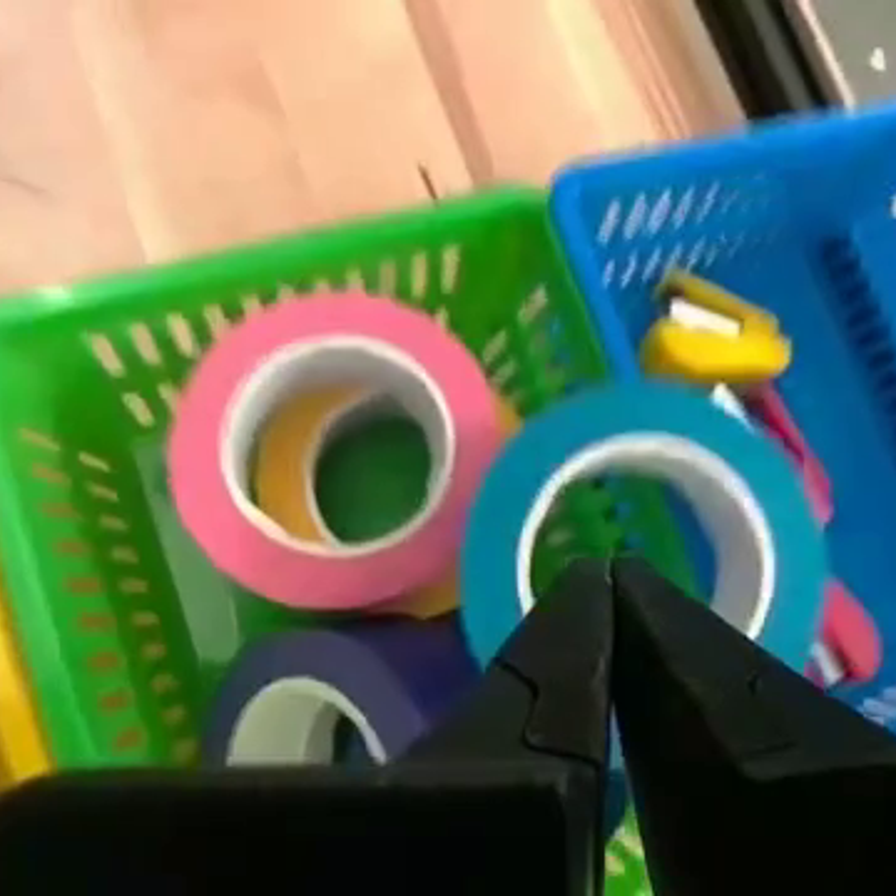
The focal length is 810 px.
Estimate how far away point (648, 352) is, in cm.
21.3
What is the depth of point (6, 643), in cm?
12.6
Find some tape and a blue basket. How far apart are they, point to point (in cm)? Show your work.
Tape: pixel (322, 339), depth ~ 15.2 cm
Blue basket: pixel (827, 212), depth ~ 22.9 cm
Offset in the image plane ~ 13.1 cm
Depth offset = 22.9 - 15.2 = 7.7 cm
Distance = sqrt(offset in the image plane**2 + depth offset**2) = sqrt(13.1**2 + 7.7**2) = 15.2 cm
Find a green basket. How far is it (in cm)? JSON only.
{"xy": [73, 357], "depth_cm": 14.9}
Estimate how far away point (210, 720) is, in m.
0.153
